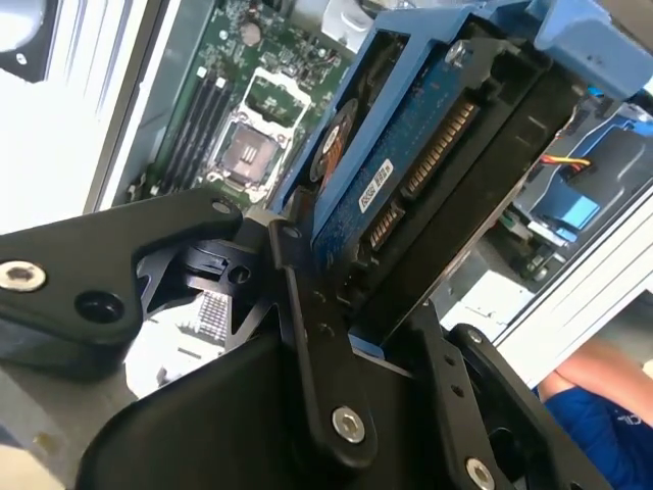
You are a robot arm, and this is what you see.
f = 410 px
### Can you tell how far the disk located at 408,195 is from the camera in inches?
3.8

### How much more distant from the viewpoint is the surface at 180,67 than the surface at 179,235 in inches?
12.0

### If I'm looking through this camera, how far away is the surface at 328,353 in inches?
3.1

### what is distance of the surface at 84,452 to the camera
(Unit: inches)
2.2

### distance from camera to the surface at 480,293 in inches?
15.7

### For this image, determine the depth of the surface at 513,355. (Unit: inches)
17.4

